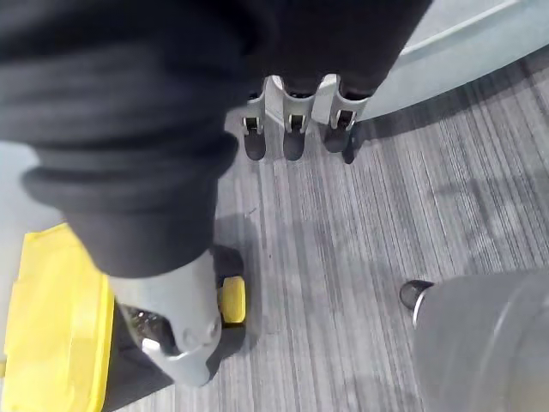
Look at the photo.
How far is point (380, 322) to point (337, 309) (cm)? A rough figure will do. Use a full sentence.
The vector from point (380, 322) to point (337, 309) has a length of 9 cm.

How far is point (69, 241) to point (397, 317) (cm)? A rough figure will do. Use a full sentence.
The vector from point (69, 241) to point (397, 317) has a length of 62 cm.

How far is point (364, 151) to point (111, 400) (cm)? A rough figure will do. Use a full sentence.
The vector from point (364, 151) to point (111, 400) has a length of 71 cm.

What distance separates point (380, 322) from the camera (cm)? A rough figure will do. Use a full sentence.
The camera is separated from point (380, 322) by 52 cm.

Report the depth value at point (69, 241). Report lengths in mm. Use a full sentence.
In this image, the depth of point (69, 241) is roughly 444 mm.

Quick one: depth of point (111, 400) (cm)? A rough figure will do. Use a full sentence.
The range from the camera to point (111, 400) is 41 cm.

